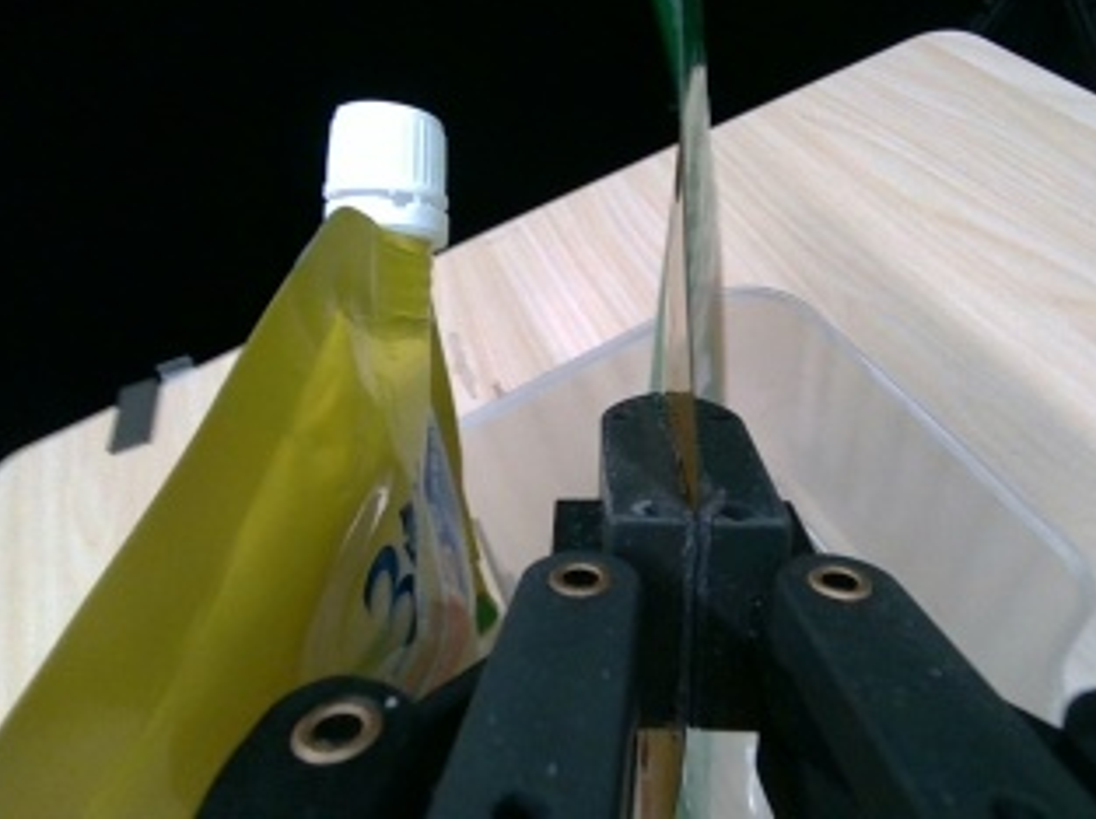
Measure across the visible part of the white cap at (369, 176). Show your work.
Physical span ≈ 1.9 cm
Edge pixels: (327, 176), (446, 176)
Span in pixels = 446 - 327 = 119 px
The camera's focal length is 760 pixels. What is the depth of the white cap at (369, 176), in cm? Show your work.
Depth = focal length * physical span / span in pixels = 760 * 1.9 / 119 = 12.1 cm
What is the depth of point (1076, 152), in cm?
36.5
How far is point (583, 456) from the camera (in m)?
0.25
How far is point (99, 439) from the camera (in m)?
0.39
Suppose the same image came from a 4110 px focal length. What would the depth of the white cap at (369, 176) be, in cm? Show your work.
Depth = focal length * physical span / span in pixels = 4110 * 1.9 / 119 = 65.6 cm
